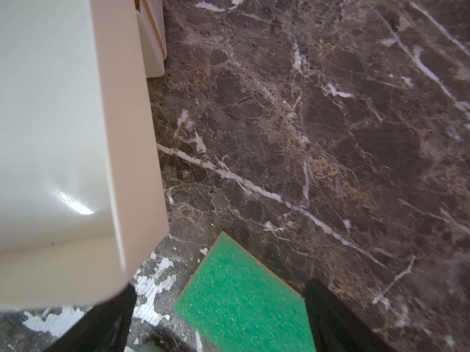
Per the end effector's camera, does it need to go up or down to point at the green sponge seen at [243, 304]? down
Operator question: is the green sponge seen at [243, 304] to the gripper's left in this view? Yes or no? no
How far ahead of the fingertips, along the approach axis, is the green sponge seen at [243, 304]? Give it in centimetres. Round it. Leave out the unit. 4
